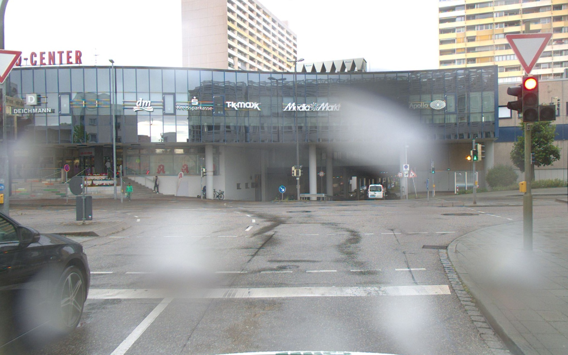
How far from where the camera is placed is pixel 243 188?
57459 millimetres

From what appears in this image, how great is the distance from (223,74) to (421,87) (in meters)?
20.5

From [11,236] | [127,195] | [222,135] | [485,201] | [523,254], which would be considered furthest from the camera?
[222,135]

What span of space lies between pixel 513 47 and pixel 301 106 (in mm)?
40668

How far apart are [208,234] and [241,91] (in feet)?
121

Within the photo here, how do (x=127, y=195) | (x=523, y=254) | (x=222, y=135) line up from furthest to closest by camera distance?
(x=222, y=135) > (x=127, y=195) > (x=523, y=254)

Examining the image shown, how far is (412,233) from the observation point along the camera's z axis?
11809mm

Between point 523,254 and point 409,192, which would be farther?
point 409,192

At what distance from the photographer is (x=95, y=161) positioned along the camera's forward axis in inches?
2012

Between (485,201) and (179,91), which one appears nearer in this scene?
(485,201)

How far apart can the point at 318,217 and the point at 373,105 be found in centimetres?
3417

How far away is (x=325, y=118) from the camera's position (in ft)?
164

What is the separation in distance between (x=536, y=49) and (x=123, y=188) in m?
43.9

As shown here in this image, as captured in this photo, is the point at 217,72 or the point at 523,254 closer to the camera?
the point at 523,254

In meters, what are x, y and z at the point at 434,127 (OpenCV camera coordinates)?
(15.14, -4.70, 49.64)

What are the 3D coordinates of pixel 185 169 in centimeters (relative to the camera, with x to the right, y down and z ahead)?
(-1114, -51, 5157)

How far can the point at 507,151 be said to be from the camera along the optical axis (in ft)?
179

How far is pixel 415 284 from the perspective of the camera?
6.26 meters

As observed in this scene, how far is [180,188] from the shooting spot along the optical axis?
5138 cm

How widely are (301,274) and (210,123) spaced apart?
41436 millimetres

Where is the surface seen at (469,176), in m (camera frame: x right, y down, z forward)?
(21.09, 0.20, 55.75)

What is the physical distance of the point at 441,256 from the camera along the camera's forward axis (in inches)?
323

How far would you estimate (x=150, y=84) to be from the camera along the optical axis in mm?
45764
